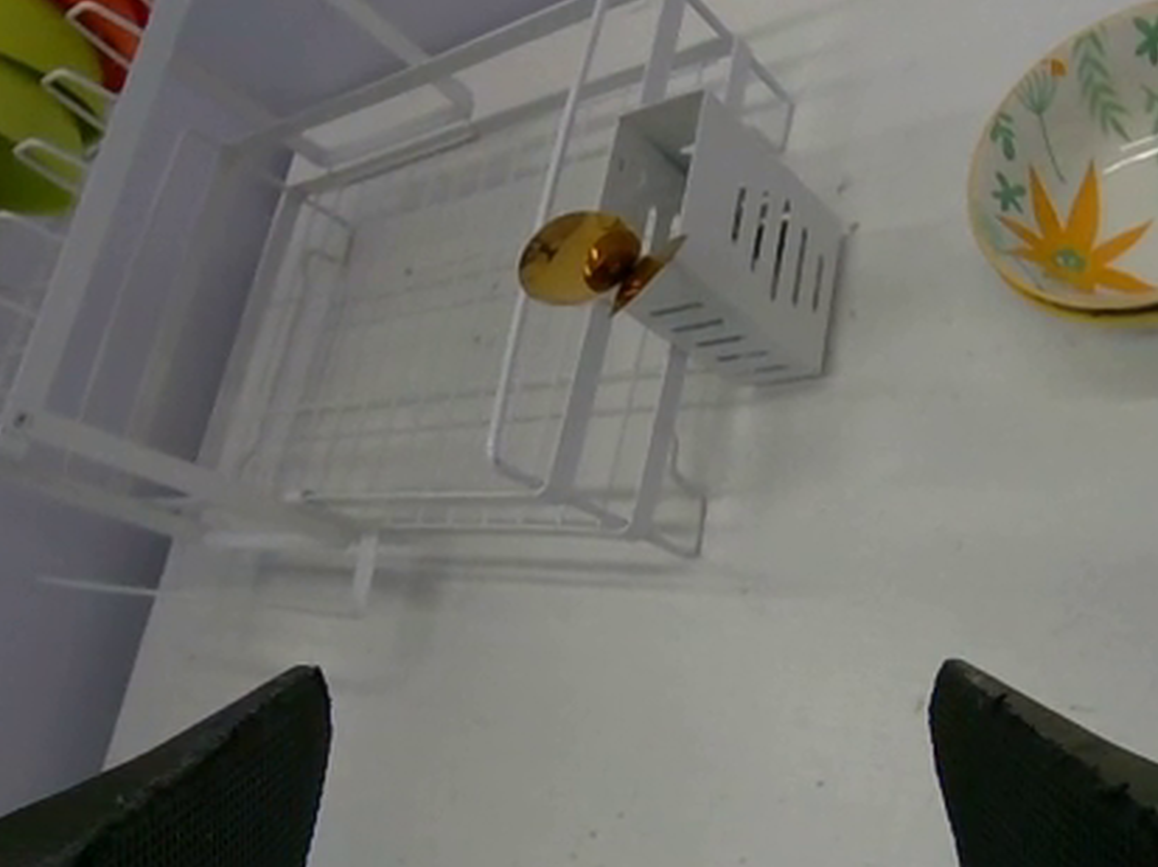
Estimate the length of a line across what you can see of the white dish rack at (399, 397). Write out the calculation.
Physical size ≈ 34.8 cm
Edge pixels: (97, 146), (824, 358)
Apparent size = sqrt((824 - 97)^2 + (358 - 146)^2) = 757 px
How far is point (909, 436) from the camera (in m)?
0.478
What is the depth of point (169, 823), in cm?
9.7
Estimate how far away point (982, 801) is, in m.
0.128
